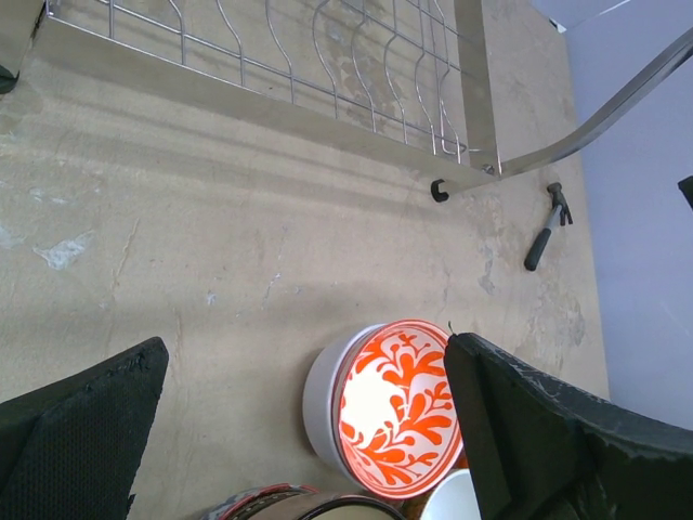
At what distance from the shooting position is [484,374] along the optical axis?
4.88 inches

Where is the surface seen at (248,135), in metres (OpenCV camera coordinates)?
(-0.070, -0.089, 0.333)

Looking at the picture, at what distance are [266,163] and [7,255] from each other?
0.17 m

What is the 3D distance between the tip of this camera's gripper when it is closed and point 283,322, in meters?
0.19

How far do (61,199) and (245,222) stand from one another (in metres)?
0.11

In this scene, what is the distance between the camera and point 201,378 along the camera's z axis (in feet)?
0.93

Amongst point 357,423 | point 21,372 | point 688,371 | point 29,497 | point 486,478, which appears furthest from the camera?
point 688,371

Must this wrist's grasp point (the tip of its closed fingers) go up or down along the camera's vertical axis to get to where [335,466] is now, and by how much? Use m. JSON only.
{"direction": "down", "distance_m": 0.102}

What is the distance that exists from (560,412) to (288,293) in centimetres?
26.4

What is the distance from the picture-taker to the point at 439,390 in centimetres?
34.2

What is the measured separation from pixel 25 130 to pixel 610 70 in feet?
2.92

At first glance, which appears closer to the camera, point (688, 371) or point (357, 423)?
point (357, 423)

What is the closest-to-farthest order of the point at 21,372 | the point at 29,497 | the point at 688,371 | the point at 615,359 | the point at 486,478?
the point at 29,497, the point at 486,478, the point at 21,372, the point at 688,371, the point at 615,359

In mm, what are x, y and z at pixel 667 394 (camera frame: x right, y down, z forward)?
(496, 208, 718)

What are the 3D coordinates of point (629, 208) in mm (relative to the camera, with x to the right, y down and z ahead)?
(469, -85, 773)

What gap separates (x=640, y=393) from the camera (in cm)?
74.4

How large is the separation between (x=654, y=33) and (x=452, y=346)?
885 millimetres

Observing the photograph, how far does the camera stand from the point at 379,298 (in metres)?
0.40

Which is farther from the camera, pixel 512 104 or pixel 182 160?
pixel 512 104

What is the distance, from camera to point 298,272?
34.7cm

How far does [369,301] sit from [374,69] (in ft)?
0.73

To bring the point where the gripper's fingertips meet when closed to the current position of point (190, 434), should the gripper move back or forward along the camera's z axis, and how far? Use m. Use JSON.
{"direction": "forward", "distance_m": 0.126}

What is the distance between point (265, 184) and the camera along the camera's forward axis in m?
0.34

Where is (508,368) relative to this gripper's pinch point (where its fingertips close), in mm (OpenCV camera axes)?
(50, 0, -35)

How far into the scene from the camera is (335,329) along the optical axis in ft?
1.20

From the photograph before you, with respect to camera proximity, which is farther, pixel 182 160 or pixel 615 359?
pixel 615 359

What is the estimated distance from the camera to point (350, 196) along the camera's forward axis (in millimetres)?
397
